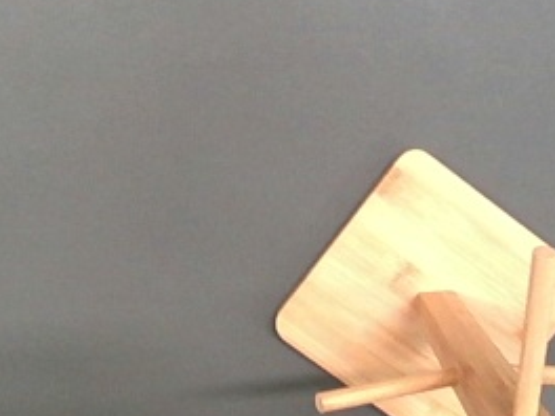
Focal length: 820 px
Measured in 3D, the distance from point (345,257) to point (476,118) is 127 millimetres.
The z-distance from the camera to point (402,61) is 547 millimetres.
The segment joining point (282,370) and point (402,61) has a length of 229 millimetres.
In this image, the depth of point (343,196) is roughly 559 millimetres.
